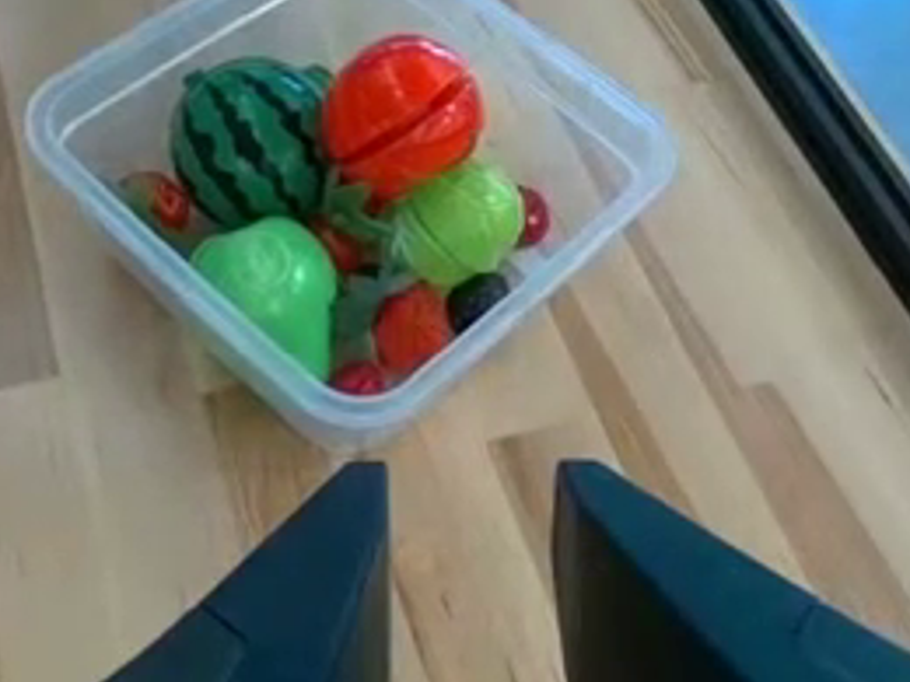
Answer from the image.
the red tomato at (400,124) measured width: 6 cm
the striped watermelon grasp width: 5 cm
